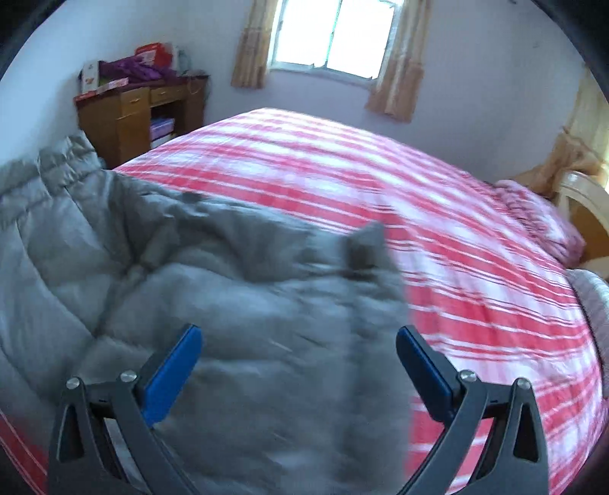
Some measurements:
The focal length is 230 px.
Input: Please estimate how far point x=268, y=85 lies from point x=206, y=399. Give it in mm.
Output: 2314 mm
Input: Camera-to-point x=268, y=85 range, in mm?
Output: 1692 mm
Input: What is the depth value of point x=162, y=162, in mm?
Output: 424 mm
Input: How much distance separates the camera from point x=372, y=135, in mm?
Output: 1086 mm
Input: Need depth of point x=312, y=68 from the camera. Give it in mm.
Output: 1569 mm
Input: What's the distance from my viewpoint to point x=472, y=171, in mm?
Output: 1710 mm
